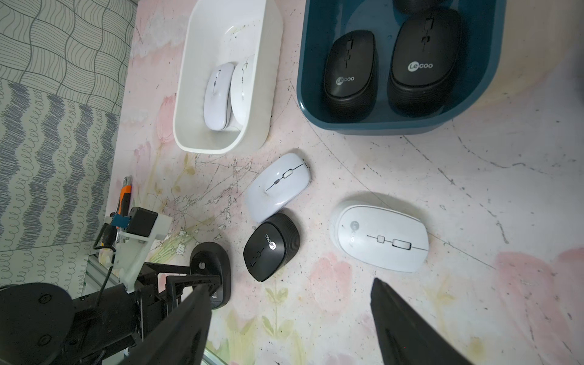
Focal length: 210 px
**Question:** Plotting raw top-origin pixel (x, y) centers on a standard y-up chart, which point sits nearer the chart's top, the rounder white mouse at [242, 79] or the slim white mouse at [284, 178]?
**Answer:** the slim white mouse

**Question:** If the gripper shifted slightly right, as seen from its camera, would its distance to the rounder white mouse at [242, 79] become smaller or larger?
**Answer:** larger

